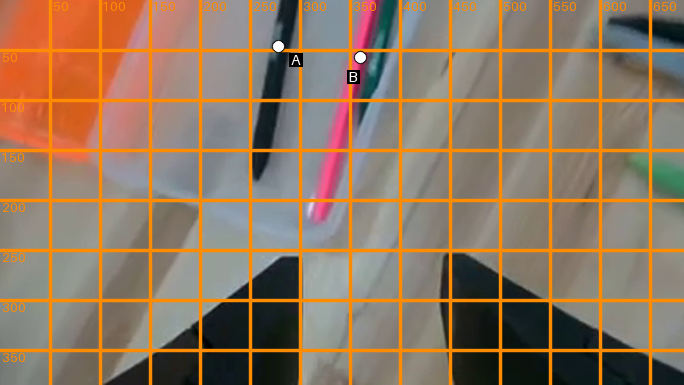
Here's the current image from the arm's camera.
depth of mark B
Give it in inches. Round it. Roughly 12 inches.
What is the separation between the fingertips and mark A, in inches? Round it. Roughly 8 inches.
